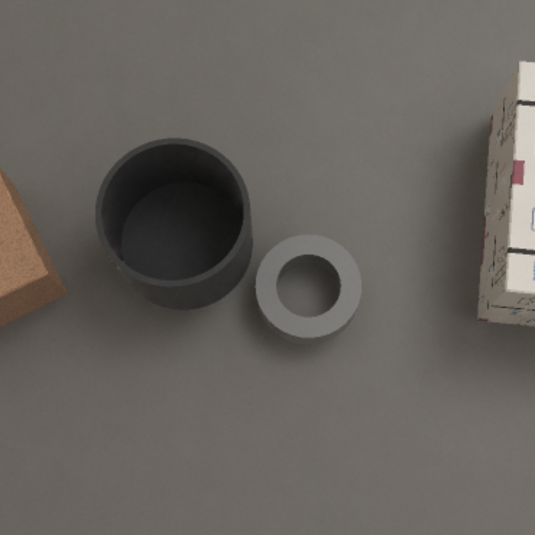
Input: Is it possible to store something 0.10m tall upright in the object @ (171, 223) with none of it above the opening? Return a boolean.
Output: False
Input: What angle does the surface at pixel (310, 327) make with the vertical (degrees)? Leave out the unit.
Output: 90
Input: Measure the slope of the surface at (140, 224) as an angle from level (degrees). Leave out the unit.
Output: 0
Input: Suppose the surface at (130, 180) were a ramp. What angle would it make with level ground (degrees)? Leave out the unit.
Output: 89
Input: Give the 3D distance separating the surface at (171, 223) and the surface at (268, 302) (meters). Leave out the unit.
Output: 0.07
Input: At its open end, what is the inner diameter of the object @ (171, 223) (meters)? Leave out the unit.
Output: 0.07
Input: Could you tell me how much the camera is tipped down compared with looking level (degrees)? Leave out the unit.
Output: 75
